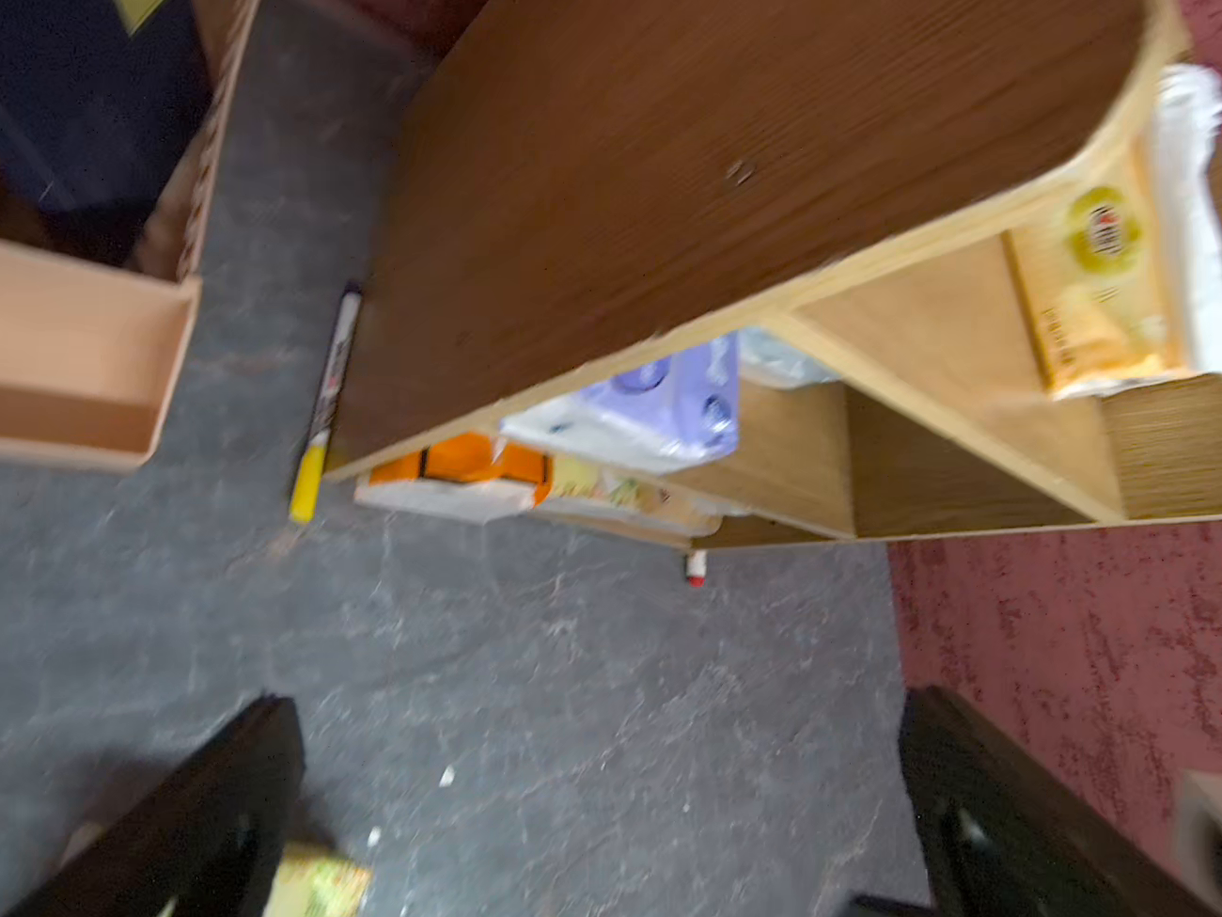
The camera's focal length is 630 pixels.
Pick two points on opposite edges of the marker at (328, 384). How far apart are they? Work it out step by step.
Real size ≈ 14.4 cm
Opposite edges: (298, 523), (351, 284)
Size in pixels = √((351 − 298)² + (523 − 284)²) = 245 px
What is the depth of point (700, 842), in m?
0.50
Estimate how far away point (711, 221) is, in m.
0.17
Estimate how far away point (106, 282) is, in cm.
26.2
